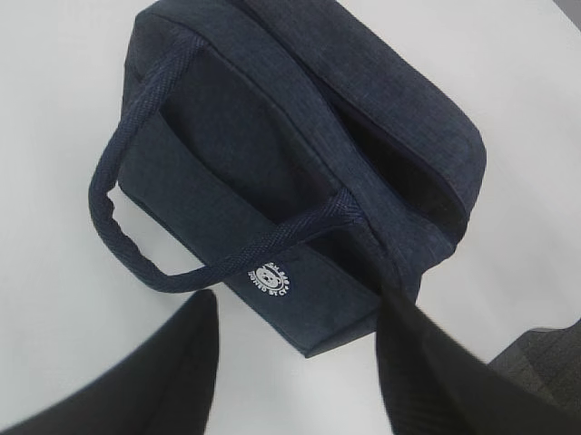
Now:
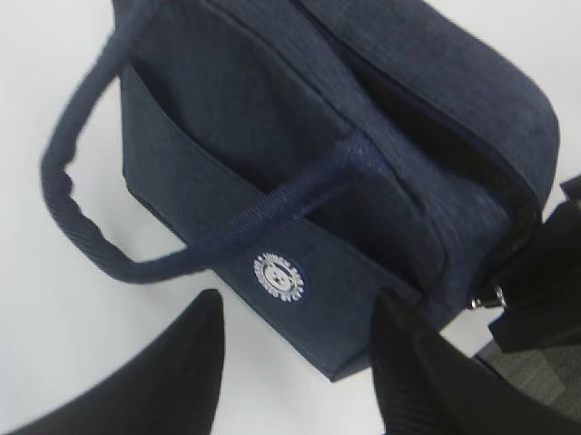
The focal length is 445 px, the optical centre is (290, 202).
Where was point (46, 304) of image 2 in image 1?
[65, 316]
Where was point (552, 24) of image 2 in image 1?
[541, 58]
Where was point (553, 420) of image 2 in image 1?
on the gripper
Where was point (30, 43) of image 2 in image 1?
[55, 75]
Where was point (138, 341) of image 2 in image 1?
hidden
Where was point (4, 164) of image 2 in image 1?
[29, 186]
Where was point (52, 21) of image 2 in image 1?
[75, 55]
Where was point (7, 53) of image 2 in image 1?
[34, 85]
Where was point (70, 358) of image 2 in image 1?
[85, 366]
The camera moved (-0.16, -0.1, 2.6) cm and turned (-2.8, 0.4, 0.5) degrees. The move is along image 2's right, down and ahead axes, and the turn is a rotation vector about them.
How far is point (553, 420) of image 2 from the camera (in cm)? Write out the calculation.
Same point in image 1: it moves with the camera, so can't triangulate
Depth by eye ~ 6.4 cm
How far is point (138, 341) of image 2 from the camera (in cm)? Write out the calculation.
Same point in image 1: hidden, so can't triangulate
Depth by eye ~ 30.1 cm
